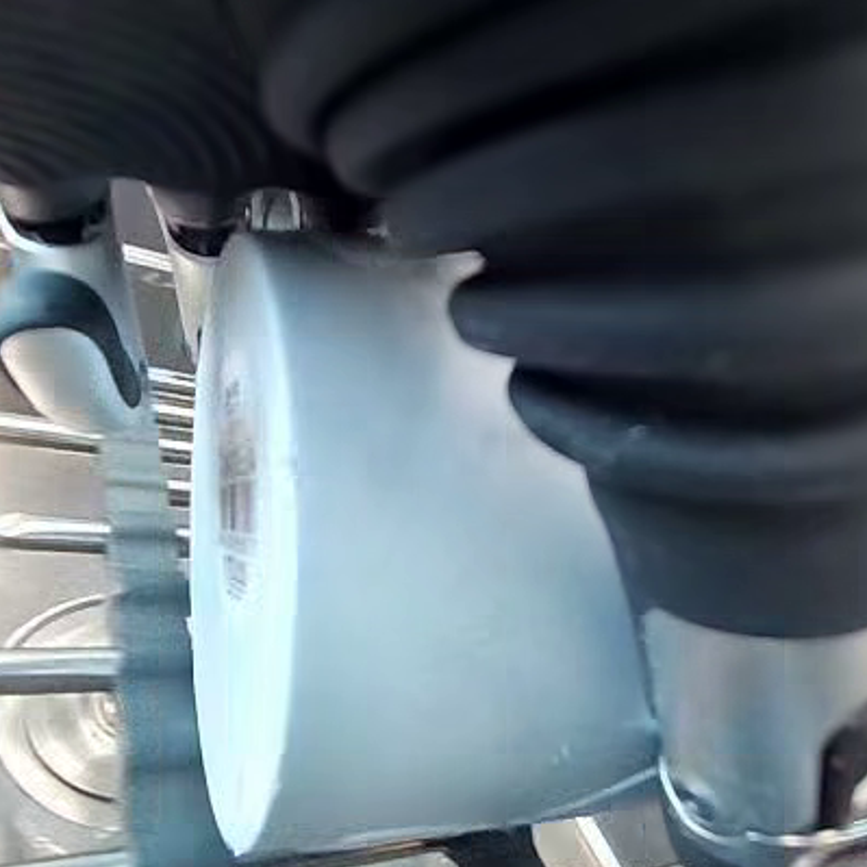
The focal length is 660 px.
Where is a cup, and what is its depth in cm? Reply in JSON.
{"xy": [390, 570], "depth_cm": 7.7}
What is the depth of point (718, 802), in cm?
8.2
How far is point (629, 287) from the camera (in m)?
0.06
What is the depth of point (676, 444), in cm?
6.0
